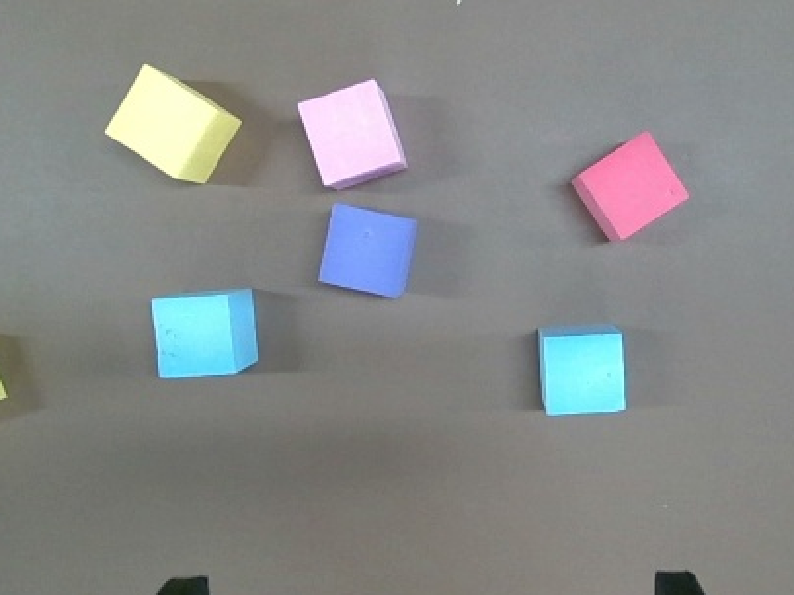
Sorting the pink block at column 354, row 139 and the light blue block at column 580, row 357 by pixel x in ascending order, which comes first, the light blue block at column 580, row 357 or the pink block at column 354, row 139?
the pink block
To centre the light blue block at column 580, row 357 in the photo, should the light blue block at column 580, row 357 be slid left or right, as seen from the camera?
left
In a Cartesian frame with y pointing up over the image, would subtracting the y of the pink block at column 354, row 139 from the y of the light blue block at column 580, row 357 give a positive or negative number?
negative
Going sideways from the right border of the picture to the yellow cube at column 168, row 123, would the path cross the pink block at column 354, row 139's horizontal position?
yes
